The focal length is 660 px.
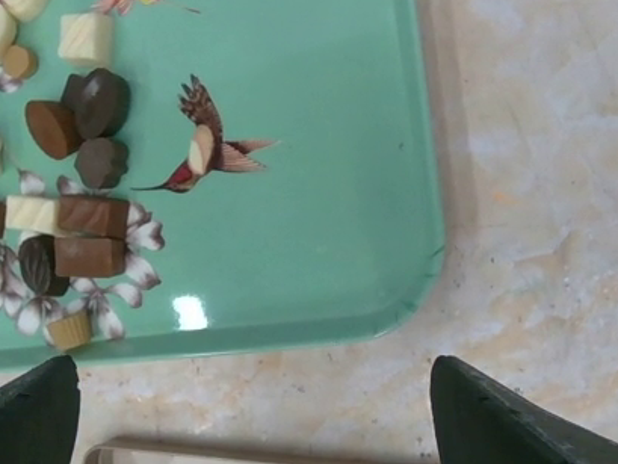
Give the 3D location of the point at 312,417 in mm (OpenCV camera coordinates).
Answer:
(1, 91, 315)

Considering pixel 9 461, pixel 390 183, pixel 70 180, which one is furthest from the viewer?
pixel 70 180

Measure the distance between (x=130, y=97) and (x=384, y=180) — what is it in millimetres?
144

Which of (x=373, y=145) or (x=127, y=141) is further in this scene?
(x=127, y=141)

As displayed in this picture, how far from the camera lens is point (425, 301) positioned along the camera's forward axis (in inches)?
11.78

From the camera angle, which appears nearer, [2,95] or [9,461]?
[9,461]

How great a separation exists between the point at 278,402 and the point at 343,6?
0.192 meters

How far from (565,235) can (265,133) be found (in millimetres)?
144

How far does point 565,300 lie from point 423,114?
0.327ft

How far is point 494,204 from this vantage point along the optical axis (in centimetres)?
29.1

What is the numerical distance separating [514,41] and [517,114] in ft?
0.102

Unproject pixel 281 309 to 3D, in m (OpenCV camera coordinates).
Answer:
(-0.014, 0.038, 0.318)

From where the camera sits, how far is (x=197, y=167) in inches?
13.14

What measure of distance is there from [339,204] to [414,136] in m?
0.046

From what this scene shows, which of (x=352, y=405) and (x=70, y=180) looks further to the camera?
(x=70, y=180)

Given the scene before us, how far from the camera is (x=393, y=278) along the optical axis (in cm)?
30.1

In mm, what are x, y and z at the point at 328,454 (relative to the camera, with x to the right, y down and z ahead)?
(9, 108, 312)

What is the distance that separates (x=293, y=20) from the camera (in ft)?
1.045

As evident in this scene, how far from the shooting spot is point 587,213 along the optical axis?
279mm

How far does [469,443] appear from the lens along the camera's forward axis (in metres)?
0.120

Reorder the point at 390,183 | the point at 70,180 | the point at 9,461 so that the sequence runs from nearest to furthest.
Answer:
the point at 9,461, the point at 390,183, the point at 70,180

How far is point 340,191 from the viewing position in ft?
1.016

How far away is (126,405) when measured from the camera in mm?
351
